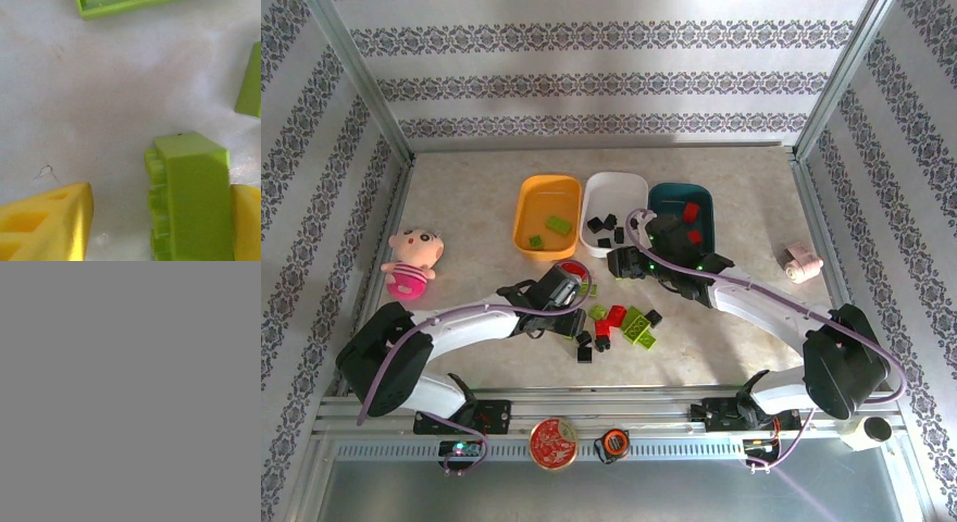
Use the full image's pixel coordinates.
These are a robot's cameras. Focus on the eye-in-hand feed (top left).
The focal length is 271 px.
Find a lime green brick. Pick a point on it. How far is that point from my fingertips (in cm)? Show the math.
Where the fingertips would meet: pixel (160, 197), depth ≈ 9.4 cm
Lime green brick: pixel (190, 207), depth ≈ 8.2 cm
Forward = object depth - fingertip depth = 8.2 - 9.4 = -1.2 cm
Right of the fingertips ≈ 0.9 cm
Down from the fingertips ≈ -0.1 cm
Distance = √(forward² + right² + down²) = √((-1.2)² + 0.9² + (-0.1)²) = 1.5 cm
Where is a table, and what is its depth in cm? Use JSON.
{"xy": [26, 69], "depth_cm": 10.1}
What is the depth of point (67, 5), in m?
0.102
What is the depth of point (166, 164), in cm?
8.2
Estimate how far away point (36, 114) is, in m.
0.102
